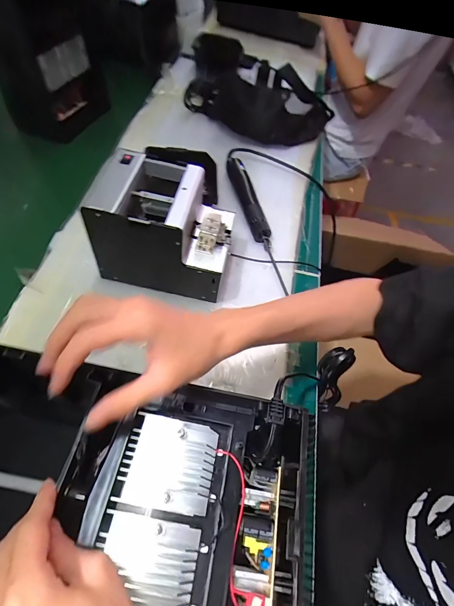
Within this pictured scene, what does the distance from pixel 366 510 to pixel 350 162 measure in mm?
1153

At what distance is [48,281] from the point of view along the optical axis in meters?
0.477

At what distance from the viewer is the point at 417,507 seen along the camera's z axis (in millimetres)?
291

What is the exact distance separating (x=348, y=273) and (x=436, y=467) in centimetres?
99.6

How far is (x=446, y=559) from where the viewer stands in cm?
24.5

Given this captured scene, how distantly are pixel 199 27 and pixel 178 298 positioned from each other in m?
0.850

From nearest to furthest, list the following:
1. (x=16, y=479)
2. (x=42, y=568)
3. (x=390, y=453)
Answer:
(x=42, y=568), (x=16, y=479), (x=390, y=453)

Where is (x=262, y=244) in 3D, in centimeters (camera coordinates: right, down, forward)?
(6.2, -10.4, 55.9)

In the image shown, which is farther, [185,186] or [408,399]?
[185,186]

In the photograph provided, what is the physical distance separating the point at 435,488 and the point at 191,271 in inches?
13.70

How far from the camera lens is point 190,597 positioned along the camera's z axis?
0.228 meters

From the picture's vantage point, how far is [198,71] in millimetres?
923

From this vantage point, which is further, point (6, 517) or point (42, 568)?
point (6, 517)

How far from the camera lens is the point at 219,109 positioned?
772 millimetres

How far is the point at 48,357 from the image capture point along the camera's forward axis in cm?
23.3

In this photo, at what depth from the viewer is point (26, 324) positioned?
439 mm

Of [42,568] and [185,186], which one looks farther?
[185,186]

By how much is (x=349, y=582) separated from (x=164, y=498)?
23.6 cm

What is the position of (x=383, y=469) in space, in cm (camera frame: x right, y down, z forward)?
(18.1, 19.2, 36.8)

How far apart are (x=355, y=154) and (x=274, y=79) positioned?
55.3cm

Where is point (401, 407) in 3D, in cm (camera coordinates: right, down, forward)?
(20.0, 12.0, 36.3)

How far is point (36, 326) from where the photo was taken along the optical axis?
17.53 inches

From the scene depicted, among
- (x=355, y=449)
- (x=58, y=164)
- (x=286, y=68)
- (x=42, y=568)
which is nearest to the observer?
(x=42, y=568)
